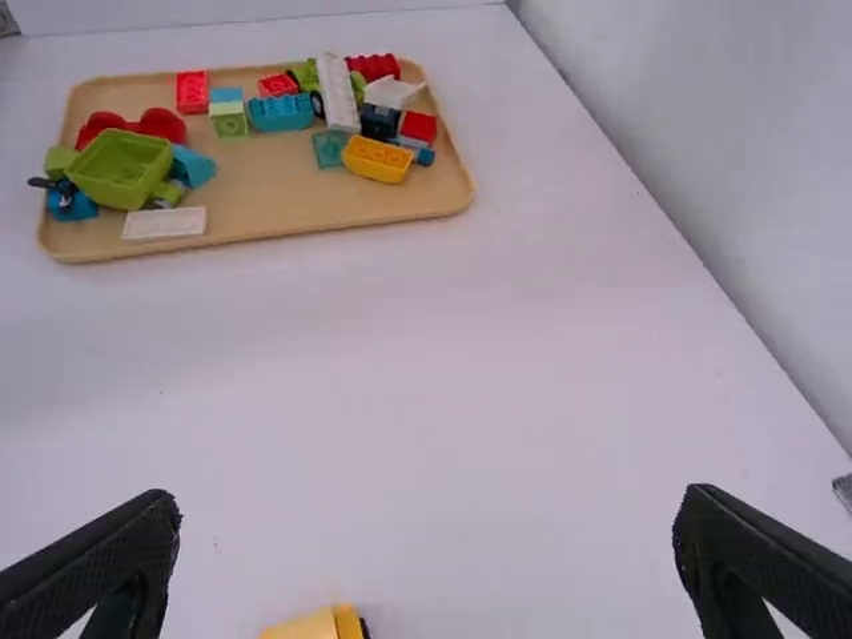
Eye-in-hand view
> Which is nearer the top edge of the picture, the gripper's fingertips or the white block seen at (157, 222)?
The white block seen at (157, 222) is closer to the top edge than the gripper's fingertips.
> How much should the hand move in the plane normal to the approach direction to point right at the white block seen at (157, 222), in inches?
Shift 9.1 inches to the left and 1.6 inches down.
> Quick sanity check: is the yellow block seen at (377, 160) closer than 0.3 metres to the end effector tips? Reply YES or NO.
NO
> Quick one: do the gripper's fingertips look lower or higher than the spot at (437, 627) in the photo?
In the photo, the gripper's fingertips appear higher than the spot at (437, 627).
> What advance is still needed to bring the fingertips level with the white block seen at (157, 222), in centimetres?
36.3 centimetres from the fingertips.
